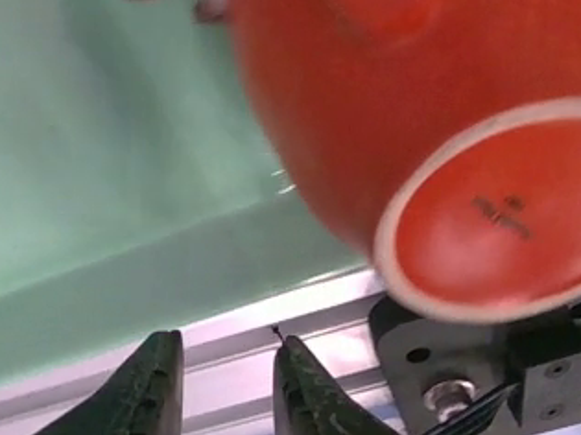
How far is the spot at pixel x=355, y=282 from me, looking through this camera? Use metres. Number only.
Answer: 0.19
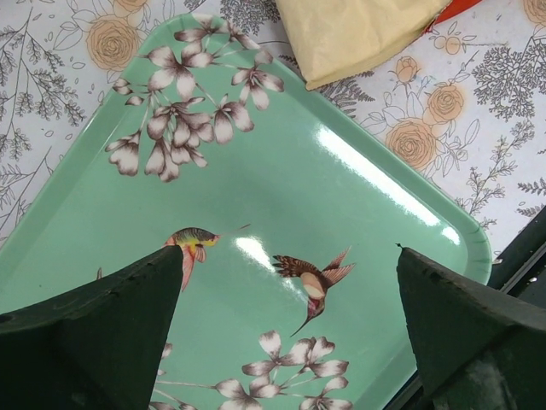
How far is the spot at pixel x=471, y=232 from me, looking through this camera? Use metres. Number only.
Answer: 0.27
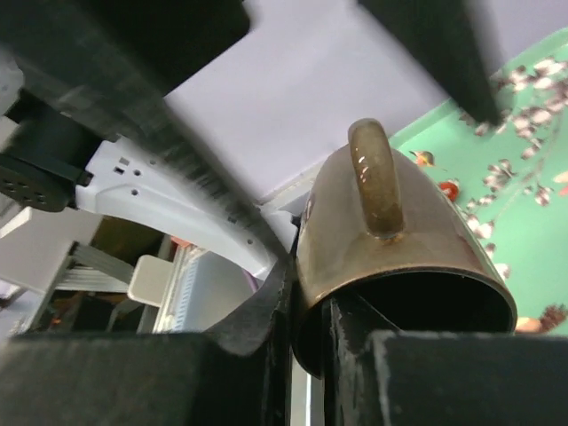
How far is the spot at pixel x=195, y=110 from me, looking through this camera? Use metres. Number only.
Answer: 0.67
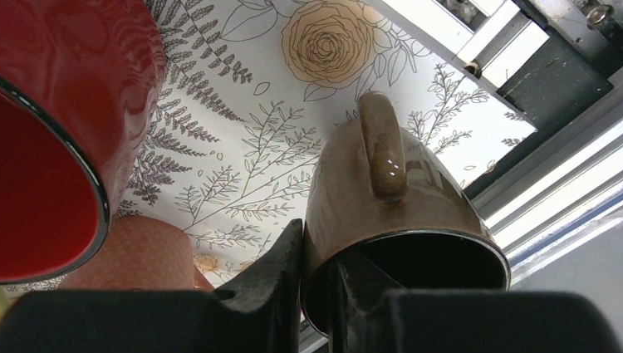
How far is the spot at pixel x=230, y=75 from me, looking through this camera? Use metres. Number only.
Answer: 0.16
